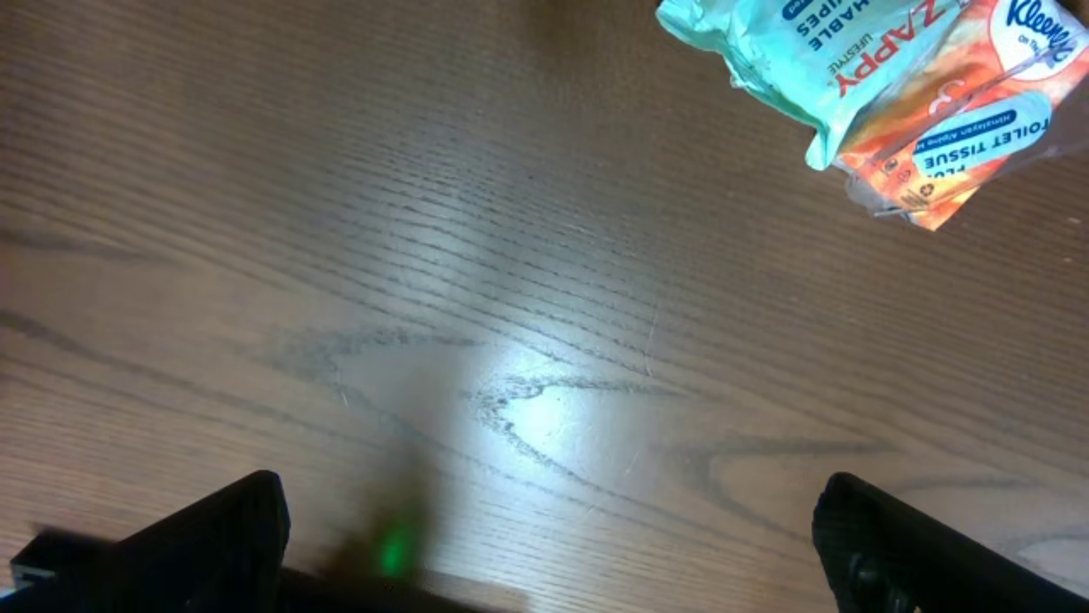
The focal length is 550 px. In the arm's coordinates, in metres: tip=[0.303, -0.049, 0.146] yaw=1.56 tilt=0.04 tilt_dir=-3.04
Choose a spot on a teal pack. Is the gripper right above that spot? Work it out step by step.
Teal pack: pixel (814, 51)
Going straight down, the gripper lands at: (551, 236)
Gap right in the picture ≈ 0.082 m
Gap up in the picture ≈ 0.074 m
Picture right, in the arm's axes = (cos(yaw), sin(yaw)) = (cos(1.56), sin(1.56)) = (0.011, 1.000)
Picture up, in the arm's axes = (-sin(yaw), cos(yaw)) = (-1.000, 0.011)
Move = gap right * picture right + gap up * picture up = 0.082 * (0.011, 1.000) + 0.074 * (-1.000, 0.011) = (-0.073, 0.083) m
Target = tip + move = (0.303, -0.049) + (-0.073, 0.083) = (0.230, 0.034) m
Length of the move = sqrt((-0.073)^2 + 0.083^2) = 0.111 m
Lined up (within 0.02 m)? 0.111 >= 0.02, so no
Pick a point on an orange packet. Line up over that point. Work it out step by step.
Orange packet: pixel (936, 137)
Going straight down, the gripper lands at: (551, 236)
Gap right in the picture ≈ 0.132 m
Gap up in the picture ≈ 0.047 m
Picture right, in the arm's axes = (cos(yaw), sin(yaw)) = (cos(1.56), sin(1.56)) = (0.011, 1.000)
Picture up, in the arm's axes = (-sin(yaw), cos(yaw)) = (-1.000, 0.011)
Move = gap right * picture right + gap up * picture up = 0.132 * (0.011, 1.000) + 0.047 * (-1.000, 0.011) = (-0.046, 0.133) m
Target = tip + move = (0.303, -0.049) + (-0.046, 0.133) = (0.257, 0.084) m
Length of the move = sqrt((-0.046)^2 + 0.133^2) = 0.141 m
Lined up before moving (within 0.02 m)? 0.141 >= 0.02, so no
